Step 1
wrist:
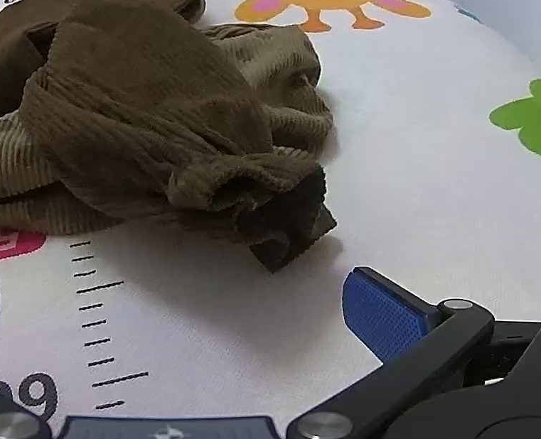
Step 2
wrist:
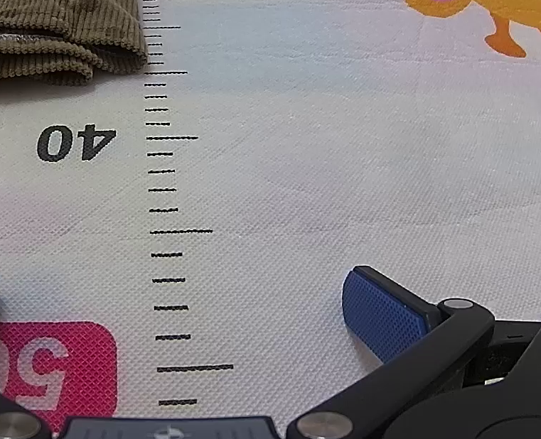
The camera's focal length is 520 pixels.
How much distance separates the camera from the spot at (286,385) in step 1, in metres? The spot at (286,385) in step 1 sits about 0.184 m away.
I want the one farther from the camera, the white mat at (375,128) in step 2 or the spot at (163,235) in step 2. The white mat at (375,128) in step 2 is farther.
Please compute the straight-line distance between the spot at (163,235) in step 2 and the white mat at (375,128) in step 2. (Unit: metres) Estimated: 0.104 m.
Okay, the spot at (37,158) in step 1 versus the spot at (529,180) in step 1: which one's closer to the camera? Pretty sure it's the spot at (37,158) in step 1.
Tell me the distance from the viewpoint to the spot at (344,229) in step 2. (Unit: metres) Looks like 0.177 m.
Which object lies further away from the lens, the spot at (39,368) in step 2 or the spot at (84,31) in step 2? That's the spot at (84,31) in step 2.
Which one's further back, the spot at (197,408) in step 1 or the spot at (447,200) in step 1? The spot at (447,200) in step 1, by depth.
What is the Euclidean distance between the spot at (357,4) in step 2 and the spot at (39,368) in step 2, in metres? Roughly 0.271 m.
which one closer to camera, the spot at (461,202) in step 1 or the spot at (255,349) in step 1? Going with the spot at (255,349) in step 1.
